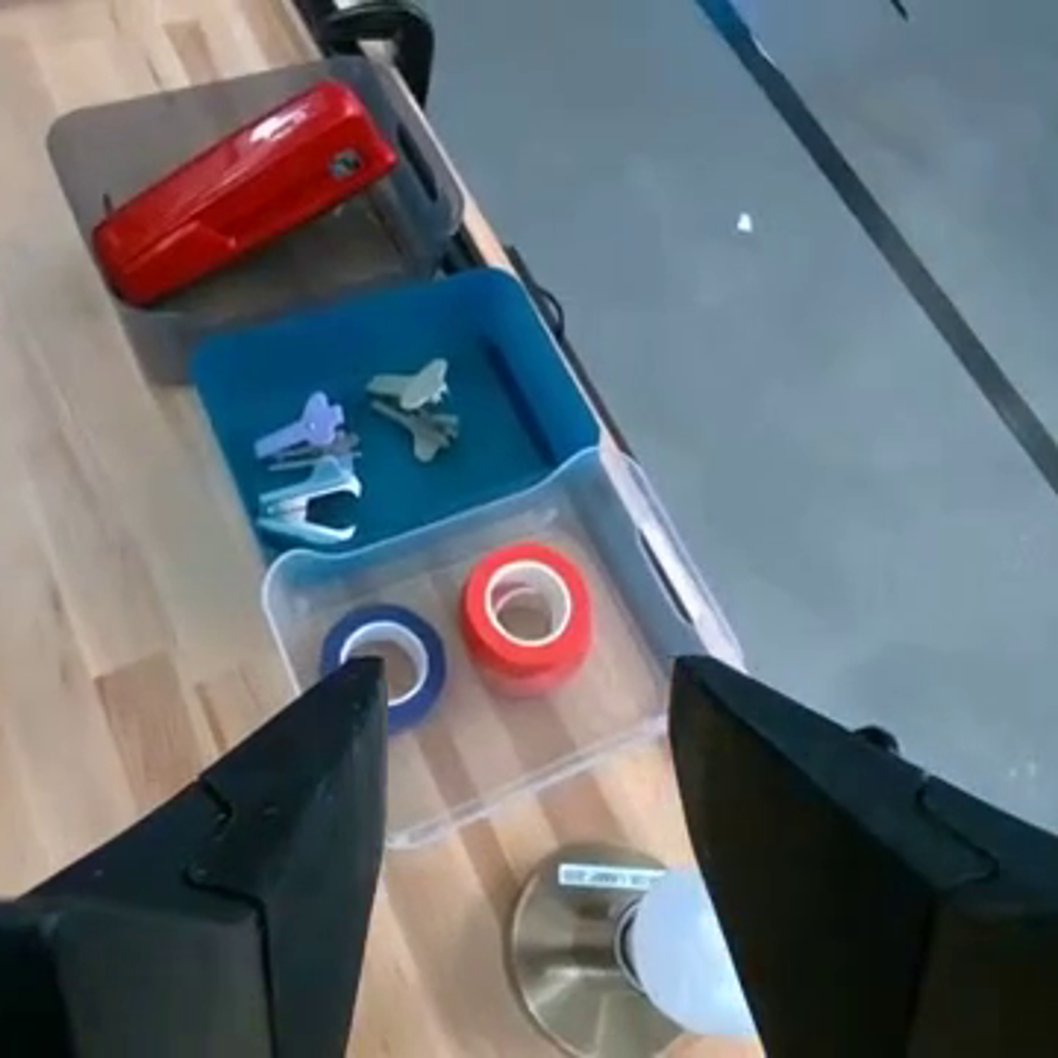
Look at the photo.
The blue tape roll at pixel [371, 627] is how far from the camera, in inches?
It's about 18.6 in away.

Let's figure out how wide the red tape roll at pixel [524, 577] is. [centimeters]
Around 6.5 cm, I'd say.

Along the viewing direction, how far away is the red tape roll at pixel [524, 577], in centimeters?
Depth: 47.5 cm.

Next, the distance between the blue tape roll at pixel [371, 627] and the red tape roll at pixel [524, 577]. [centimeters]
roughly 8.0 cm

